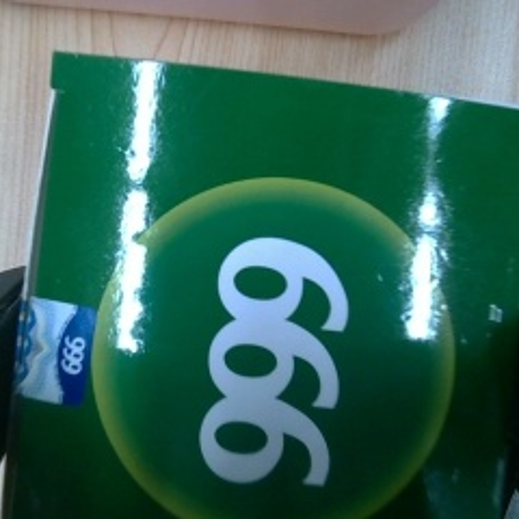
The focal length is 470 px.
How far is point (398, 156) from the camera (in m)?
0.073
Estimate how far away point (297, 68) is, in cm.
14.6
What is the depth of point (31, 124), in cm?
14.7
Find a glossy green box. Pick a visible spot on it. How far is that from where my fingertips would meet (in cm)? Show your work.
Where the fingertips would meet: at (243, 286), depth ≈ 11.2 cm
Glossy green box: at (275, 284), depth ≈ 7.4 cm
Ahead = object depth - fingertip depth = 7.4 - 11.2 = -3.8 cm
Right of the fingertips ≈ 0.1 cm
Down from the fingertips ≈ -0.3 cm
Distance = sqrt(ahead^2 + right^2 + down^2) = sqrt((-3.8)^2 + 0.1^2 + (-0.3)^2) = 3.8 cm
